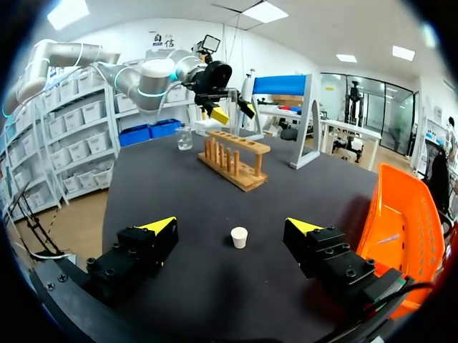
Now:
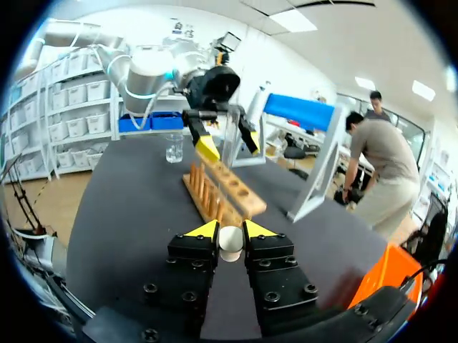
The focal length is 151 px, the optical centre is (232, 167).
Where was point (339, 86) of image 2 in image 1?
[322, 66]
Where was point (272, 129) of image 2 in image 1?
[266, 118]
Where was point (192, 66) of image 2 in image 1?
[192, 66]
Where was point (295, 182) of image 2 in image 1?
[289, 145]
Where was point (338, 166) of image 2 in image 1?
[335, 140]
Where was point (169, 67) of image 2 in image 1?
[173, 69]
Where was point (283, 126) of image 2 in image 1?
[275, 113]
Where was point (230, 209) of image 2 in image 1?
[243, 165]
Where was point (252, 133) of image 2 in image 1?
[248, 104]
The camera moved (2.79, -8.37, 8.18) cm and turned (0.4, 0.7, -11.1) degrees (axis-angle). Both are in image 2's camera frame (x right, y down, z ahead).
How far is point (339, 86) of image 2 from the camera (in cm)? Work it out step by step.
Match in image 1: (322, 66)
Lens distortion: too large to triangulate
Depth by eye ≈ 414.7 cm
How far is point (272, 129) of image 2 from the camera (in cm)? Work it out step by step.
Match in image 1: (266, 118)
Lens distortion: small
Corrected for the turn = (266, 118) rotated by (-0.4, -0.7, 11.1) degrees = (273, 127)
Shift in y = 127 − 129 = -2 px, too small to triangulate
Depth by eye ≈ 334.8 cm
